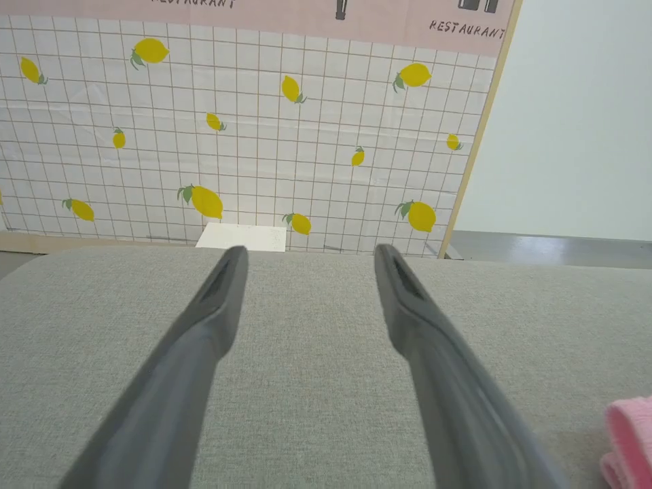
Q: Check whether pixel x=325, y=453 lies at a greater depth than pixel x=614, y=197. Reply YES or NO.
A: NO
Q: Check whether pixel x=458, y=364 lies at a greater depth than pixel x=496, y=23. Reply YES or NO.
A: NO
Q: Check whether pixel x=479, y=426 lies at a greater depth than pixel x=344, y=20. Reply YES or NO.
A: NO
